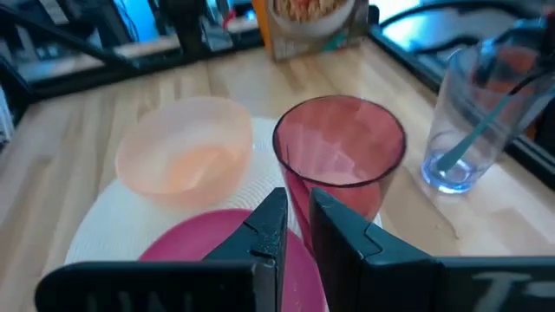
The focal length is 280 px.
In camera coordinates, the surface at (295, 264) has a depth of 11.1 in.
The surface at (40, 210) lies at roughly 15.2 in from the camera.
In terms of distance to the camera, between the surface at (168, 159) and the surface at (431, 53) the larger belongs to the surface at (431, 53).
